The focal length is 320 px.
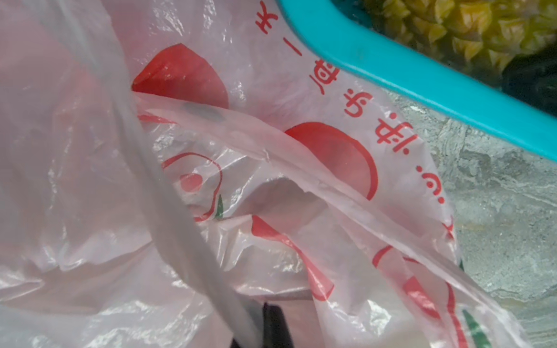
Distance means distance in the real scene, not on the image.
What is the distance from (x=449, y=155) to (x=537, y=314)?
0.147 m

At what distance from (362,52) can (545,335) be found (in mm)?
292

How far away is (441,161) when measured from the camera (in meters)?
0.232

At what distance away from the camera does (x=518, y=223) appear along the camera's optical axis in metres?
0.253

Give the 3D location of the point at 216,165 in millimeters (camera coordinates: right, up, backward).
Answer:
(-35, 5, -176)

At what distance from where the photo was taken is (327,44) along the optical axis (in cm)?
11.0

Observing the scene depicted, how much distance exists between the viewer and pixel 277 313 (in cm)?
9.6

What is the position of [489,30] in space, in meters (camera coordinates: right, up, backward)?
(0.106, 0.068, -0.161)

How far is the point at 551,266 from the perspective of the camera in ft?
0.874

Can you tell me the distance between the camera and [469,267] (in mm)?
251

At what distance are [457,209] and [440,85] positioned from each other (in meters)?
0.145

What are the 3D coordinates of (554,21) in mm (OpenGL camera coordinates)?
(136, 71, -158)

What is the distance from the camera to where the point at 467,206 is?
24.2 centimetres

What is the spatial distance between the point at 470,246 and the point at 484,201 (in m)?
0.033

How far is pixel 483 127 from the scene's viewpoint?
5.16 inches

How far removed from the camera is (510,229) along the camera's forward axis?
0.253m

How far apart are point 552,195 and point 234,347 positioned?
28.1 centimetres

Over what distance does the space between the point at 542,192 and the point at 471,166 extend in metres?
0.065
